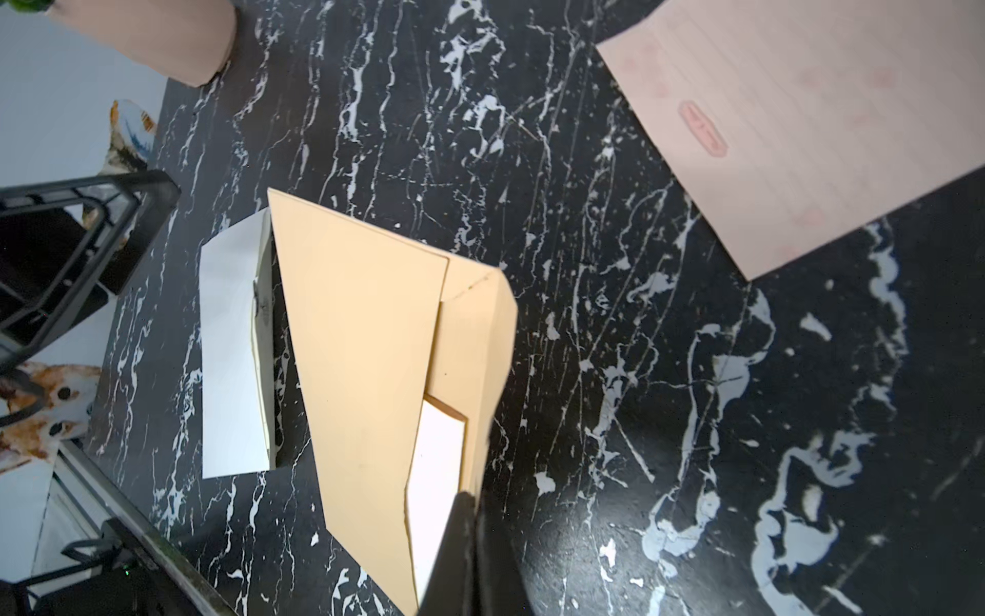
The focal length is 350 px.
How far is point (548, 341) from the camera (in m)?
0.190
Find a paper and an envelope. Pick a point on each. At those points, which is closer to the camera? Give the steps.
Paper: pixel (808, 110), depth ≈ 15.0 cm
Envelope: pixel (234, 264), depth ≈ 32.9 cm
Comparison: 15.0 < 32.9
Answer: paper
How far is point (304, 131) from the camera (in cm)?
32.0
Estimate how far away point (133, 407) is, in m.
0.411
